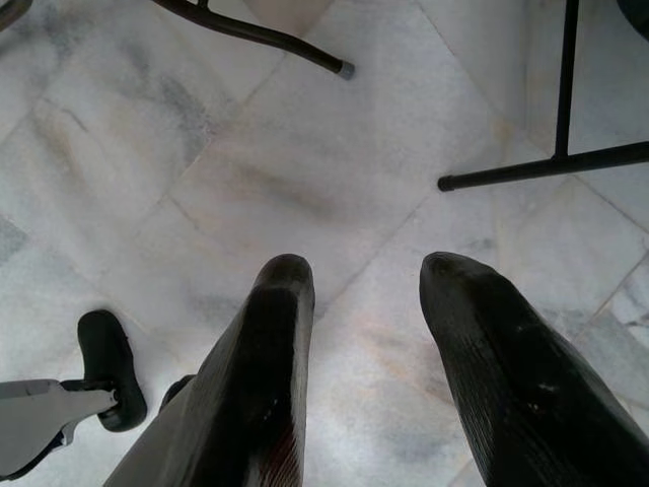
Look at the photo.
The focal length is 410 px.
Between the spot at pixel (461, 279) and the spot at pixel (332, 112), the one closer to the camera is the spot at pixel (461, 279).
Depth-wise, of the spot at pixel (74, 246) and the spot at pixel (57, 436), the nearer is the spot at pixel (57, 436).
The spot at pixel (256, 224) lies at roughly 66.5 centimeters from the camera.
